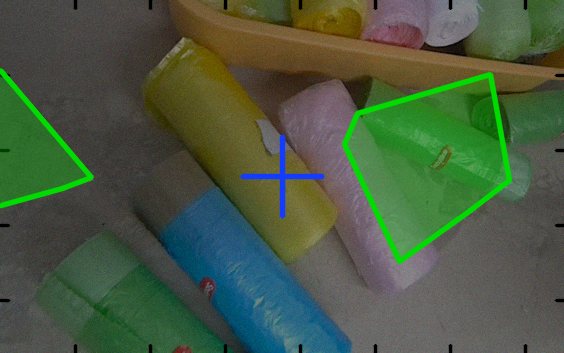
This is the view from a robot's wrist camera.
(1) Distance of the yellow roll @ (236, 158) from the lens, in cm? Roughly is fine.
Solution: approx. 24cm
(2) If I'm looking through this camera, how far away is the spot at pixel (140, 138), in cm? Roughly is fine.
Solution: approx. 27cm
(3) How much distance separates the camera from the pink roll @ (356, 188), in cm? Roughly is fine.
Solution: approx. 25cm
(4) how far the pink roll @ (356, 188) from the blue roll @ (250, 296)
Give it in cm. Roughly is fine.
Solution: approx. 9cm
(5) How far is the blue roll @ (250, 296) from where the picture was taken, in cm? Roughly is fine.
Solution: approx. 22cm
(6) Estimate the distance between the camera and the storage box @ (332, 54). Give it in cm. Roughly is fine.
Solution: approx. 25cm
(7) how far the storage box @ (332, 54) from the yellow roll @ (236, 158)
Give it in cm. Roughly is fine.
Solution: approx. 9cm
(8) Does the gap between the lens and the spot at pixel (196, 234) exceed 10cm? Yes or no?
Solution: yes
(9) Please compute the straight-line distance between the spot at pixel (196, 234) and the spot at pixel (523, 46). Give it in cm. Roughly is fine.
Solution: approx. 26cm
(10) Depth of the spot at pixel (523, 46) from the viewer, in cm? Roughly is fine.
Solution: approx. 28cm
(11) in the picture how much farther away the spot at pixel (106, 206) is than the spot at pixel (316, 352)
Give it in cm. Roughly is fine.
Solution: approx. 4cm
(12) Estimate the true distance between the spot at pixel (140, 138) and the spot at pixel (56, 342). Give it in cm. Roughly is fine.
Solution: approx. 12cm
